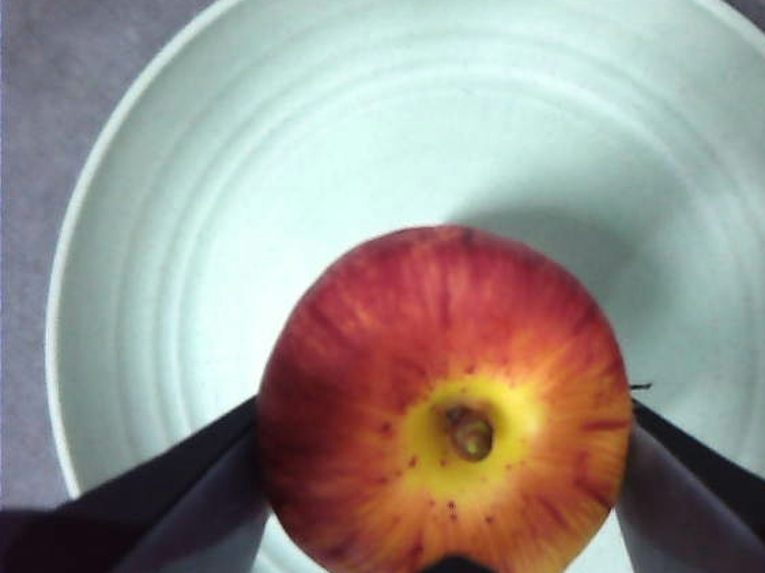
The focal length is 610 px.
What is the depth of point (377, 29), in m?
0.16
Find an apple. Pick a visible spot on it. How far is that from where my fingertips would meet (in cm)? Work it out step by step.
Where the fingertips would meet: at (445, 400), depth ≈ 13.4 cm
Apple: at (445, 406), depth ≈ 9.9 cm
Forward = object depth − fingertip depth = 9.9 − 13.4 = -3.5 cm
Right of the fingertips ≈ 0.0 cm
Down from the fingertips ≈ -0.6 cm
Distance = √(forward² + right² + down²) = √((-3.5)² + 0.0² + (-0.6)²) = 3.6 cm
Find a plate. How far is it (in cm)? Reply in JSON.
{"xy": [581, 108], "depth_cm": 15.6}
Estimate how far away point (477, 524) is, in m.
0.10
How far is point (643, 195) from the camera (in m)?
0.16
